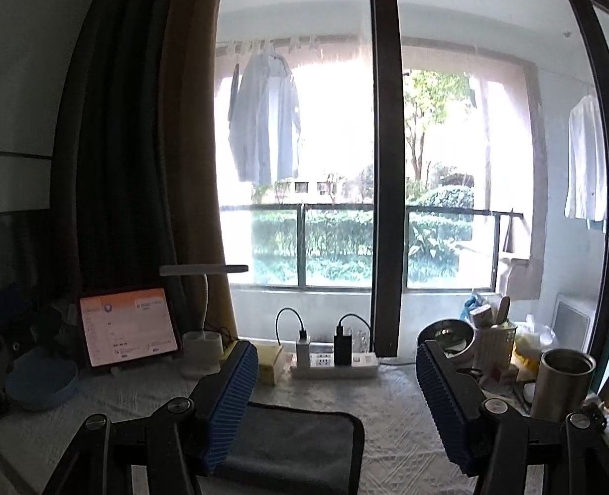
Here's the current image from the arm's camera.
Question: At which pixel can you see the tablet, and how far away, in cm?
Answer: (127,331), 62.1 centimeters

Question: The spot at (218,267) — depth (cm)?
Answer: The spot at (218,267) lies at roughly 50.4 centimeters from the camera.

Question: distance camera the steel cup near (559,381)
(in cm)
Answer: The camera's distance to the steel cup near (559,381) comes out to 26.8 centimeters.

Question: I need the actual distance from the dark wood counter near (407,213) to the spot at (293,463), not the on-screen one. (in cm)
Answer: I don't see the dark wood counter anywhere in the frame.

